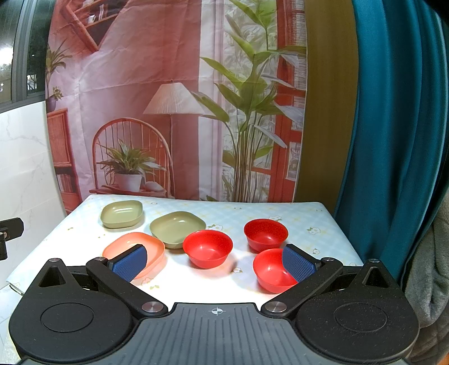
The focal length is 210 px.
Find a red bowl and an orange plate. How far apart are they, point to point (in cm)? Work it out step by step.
Red bowl: pixel (208, 247), depth ≈ 53.1 cm
Orange plate: pixel (155, 247), depth ≈ 52.4 cm
Gap in the image plane ≈ 13.9 cm
Depth gap = 53.1 − 52.4 = 0.7 cm
Total distance = √(gap in the image plane² + depth gap²) = √(13.9² + 0.7²) = 13.9 cm
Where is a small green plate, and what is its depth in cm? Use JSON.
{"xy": [125, 213], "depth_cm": 69.3}
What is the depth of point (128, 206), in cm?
71.7
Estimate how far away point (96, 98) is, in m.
0.753
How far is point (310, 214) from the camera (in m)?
0.706
